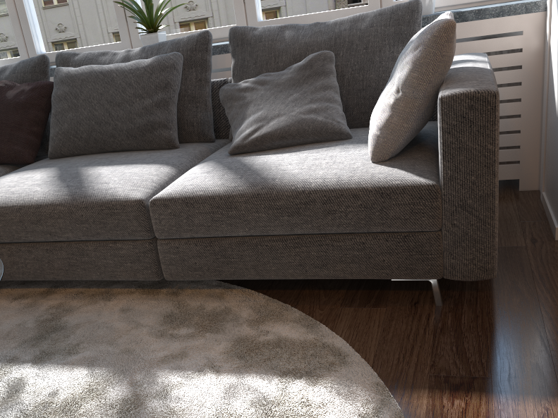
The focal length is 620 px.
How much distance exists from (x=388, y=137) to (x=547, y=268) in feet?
2.34

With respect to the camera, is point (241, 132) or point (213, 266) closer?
point (213, 266)

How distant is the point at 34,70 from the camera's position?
3.09 m

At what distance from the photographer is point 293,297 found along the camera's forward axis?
84.9 inches

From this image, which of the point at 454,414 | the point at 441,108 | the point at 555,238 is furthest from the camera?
the point at 555,238

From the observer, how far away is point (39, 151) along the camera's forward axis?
3085 mm

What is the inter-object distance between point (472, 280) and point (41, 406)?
4.64 feet

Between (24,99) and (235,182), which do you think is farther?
(24,99)

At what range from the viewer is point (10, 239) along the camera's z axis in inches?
90.5

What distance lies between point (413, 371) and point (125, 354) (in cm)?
86

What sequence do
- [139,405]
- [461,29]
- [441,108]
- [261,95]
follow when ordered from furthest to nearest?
[461,29]
[261,95]
[441,108]
[139,405]

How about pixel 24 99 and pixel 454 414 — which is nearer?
pixel 454 414

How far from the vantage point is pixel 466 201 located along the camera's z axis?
1823 mm

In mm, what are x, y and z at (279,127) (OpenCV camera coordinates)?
(-1, -301, 2376)

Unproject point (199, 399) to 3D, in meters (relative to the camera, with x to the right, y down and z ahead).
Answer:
(-0.21, 0.50, 1.59)

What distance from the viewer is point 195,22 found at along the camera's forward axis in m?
58.9

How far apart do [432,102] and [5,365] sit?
1587 mm

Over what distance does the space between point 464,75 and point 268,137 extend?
28.3 inches

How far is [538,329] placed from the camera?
5.78ft

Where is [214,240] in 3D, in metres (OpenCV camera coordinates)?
(-0.22, 0.11, 2.08)

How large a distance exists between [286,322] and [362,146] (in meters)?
0.69

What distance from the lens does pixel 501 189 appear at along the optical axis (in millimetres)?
3011

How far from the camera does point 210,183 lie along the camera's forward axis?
6.91 feet
